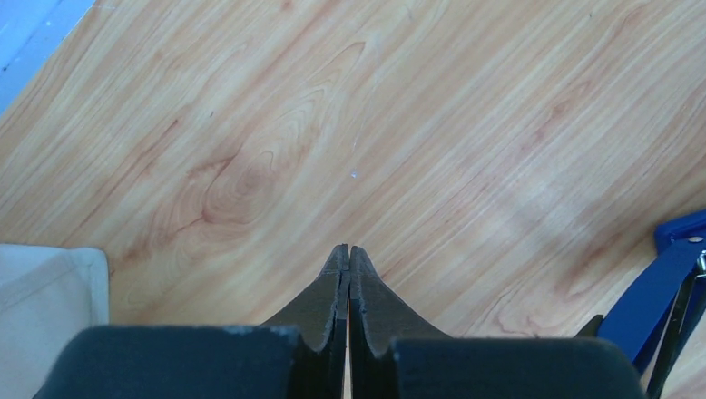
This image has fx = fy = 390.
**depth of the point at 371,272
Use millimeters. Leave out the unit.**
112

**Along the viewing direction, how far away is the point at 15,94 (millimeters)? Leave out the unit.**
268

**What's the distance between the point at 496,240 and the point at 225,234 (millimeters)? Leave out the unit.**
172

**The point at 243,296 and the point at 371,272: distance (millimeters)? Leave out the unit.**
170

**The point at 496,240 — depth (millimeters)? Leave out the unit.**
238

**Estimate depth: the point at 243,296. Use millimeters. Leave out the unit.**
257

